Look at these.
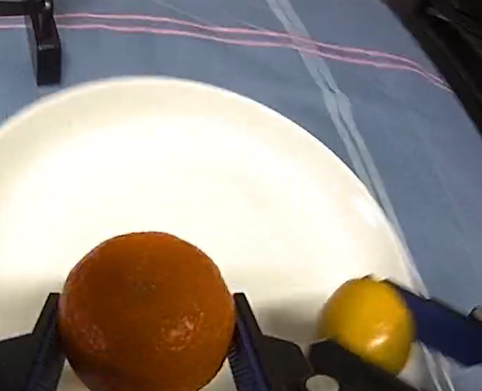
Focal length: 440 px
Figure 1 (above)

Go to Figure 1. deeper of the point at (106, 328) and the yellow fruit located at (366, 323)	The yellow fruit located at (366, 323)
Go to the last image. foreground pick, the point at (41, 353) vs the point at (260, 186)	The point at (41, 353)
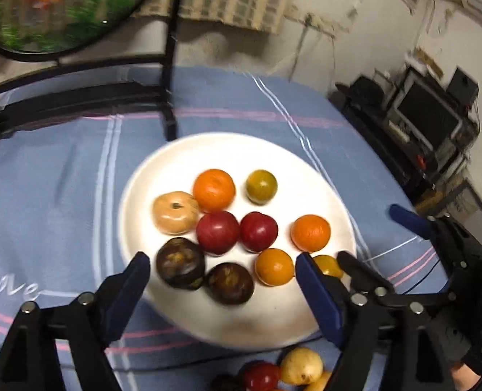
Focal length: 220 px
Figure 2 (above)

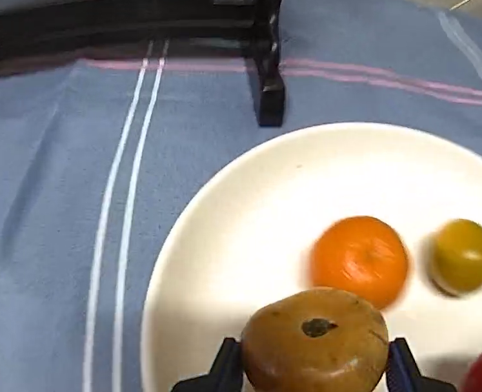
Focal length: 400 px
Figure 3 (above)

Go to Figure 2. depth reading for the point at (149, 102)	309 mm
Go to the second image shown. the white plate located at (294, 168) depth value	297 mm
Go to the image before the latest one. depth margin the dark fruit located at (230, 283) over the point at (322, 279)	85 mm
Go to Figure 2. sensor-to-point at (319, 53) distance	951 mm
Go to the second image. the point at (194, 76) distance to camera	430 mm
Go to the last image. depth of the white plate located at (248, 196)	191 mm
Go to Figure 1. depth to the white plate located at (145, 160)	241 mm
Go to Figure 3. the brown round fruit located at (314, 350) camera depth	103 mm
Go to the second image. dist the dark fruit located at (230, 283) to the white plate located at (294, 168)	185 mm
